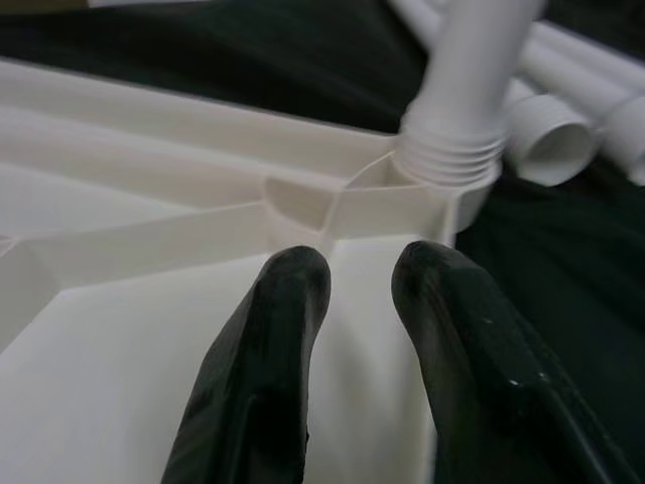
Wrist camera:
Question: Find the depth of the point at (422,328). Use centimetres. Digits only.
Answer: 8.0

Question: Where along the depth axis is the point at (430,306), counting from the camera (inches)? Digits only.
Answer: 3.0

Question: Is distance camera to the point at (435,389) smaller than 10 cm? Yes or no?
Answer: Yes

